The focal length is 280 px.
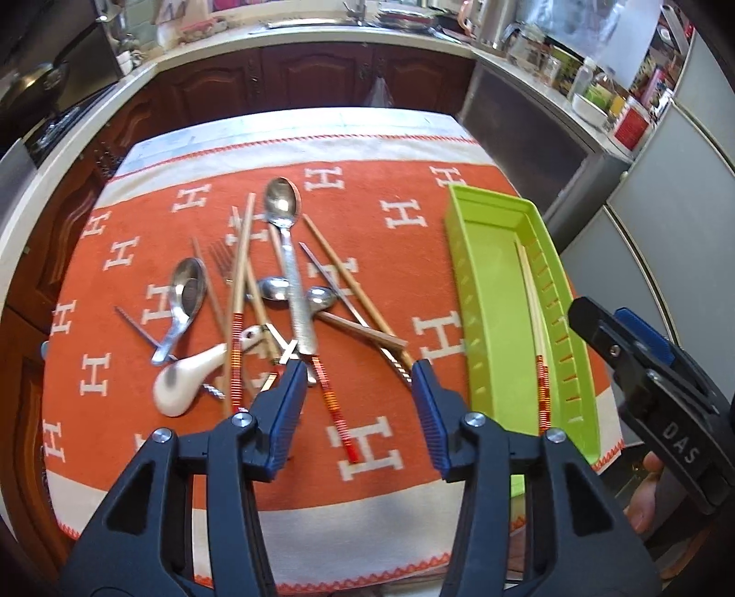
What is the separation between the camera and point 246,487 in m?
0.053

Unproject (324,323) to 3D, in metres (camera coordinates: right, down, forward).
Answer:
(-0.030, 0.031, 0.237)

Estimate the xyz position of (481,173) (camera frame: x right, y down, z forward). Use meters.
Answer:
(0.187, -0.176, 0.382)

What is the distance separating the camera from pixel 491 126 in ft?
2.506

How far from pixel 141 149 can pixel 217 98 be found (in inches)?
19.10

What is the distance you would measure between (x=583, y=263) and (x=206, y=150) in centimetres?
84.1

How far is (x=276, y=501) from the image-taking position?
15.8cm

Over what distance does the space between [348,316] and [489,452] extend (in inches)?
7.40

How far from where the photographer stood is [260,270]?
25.7 cm

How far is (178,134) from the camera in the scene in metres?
0.393

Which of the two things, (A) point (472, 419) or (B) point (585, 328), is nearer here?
(A) point (472, 419)

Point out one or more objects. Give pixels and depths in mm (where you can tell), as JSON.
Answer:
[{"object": "long steel spoon", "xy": [290, 257], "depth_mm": 258}, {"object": "lime green tray", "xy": [485, 294]}, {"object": "white ceramic spoon", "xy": [184, 381], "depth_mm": 180}]

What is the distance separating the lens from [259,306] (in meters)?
0.224

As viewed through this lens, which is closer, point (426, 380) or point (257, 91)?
point (426, 380)

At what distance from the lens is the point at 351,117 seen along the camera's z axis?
437 mm

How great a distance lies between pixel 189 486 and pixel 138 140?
0.865 m

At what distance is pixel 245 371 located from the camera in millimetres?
205

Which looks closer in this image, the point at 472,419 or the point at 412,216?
the point at 472,419
